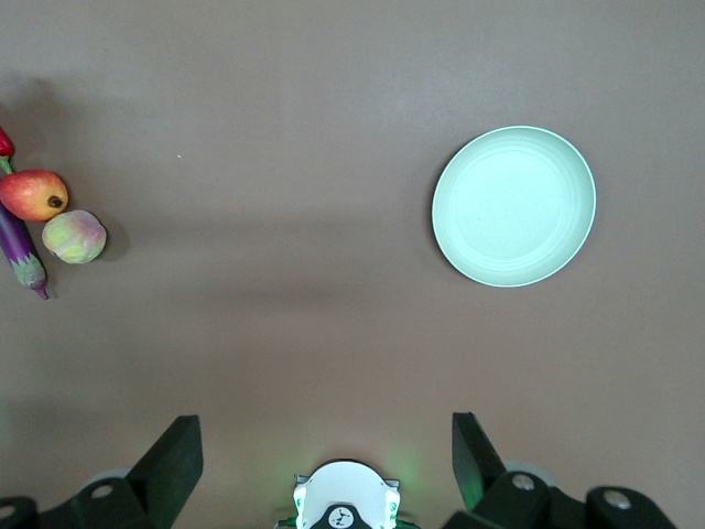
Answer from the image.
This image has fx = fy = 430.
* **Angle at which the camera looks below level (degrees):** 74°
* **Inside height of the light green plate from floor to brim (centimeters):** 1.7 centimetres
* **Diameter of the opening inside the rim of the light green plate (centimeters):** 20.4 centimetres
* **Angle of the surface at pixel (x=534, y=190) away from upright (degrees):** 89°
